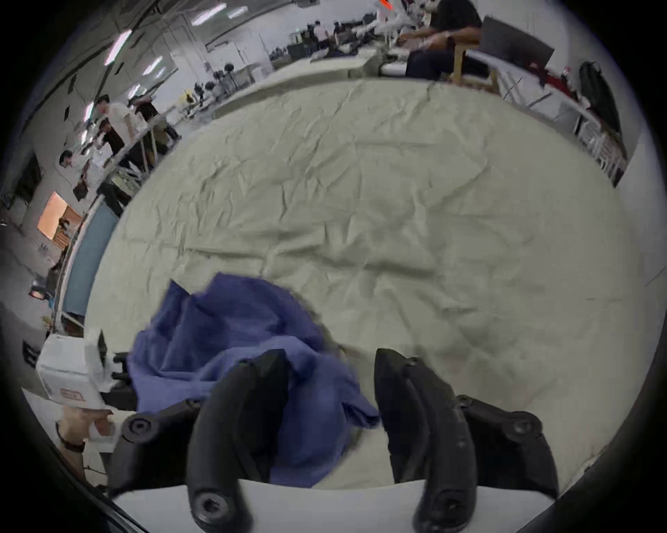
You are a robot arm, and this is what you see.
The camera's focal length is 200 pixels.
> Let me know the depth of the spot at x=270, y=135. Use m.
0.359
> I want the one farther from the camera, the spot at x=302, y=236 or the spot at x=275, y=167.
spot at x=275, y=167
> How far into the scene is the spot at x=190, y=139, counting from the camera (m)?
0.589
